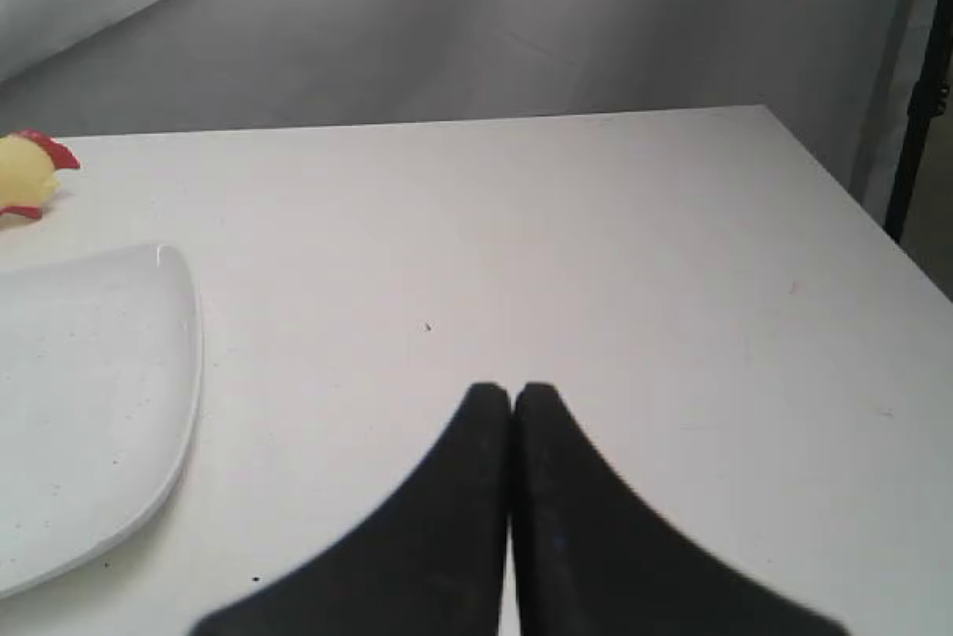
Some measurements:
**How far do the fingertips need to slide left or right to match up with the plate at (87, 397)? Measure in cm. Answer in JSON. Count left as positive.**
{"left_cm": 20.2}

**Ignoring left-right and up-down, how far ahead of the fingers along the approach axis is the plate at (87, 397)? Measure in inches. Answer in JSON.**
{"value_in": 9.4}

